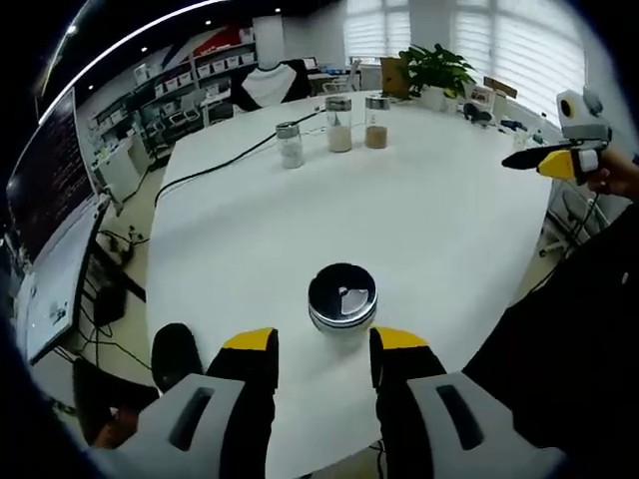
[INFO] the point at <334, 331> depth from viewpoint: 0.127 meters
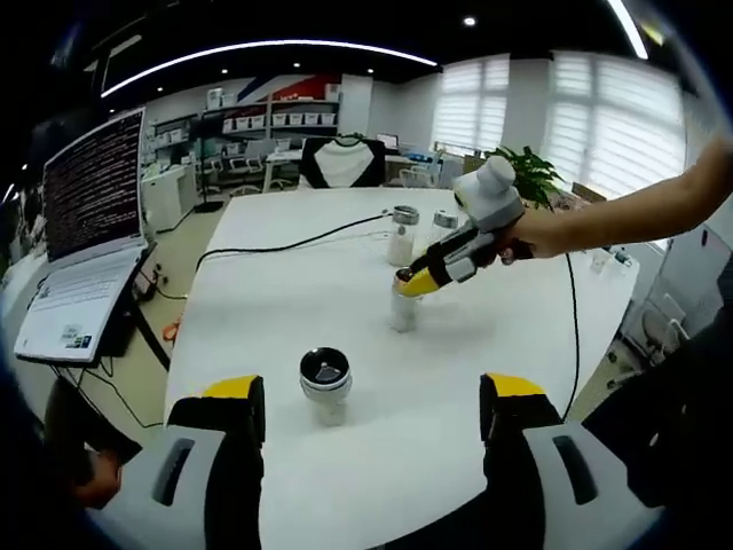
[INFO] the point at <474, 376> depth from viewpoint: 0.293 meters
